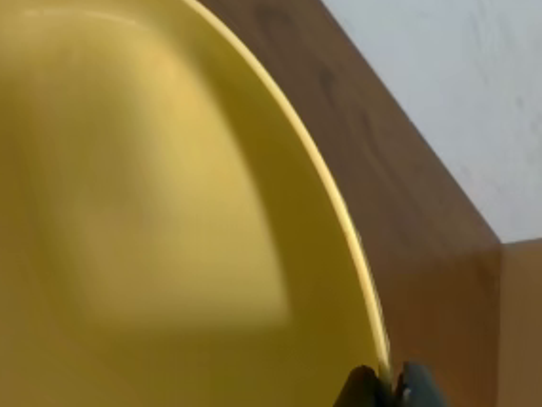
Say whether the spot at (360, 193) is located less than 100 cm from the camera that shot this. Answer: Yes.
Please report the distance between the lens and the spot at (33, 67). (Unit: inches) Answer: ~5.8 in.
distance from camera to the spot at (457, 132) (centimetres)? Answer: ~73.9 cm.
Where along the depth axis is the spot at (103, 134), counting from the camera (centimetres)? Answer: ~14.4 cm.
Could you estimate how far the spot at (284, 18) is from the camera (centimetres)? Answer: ~57.7 cm.
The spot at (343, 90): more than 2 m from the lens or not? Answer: No.
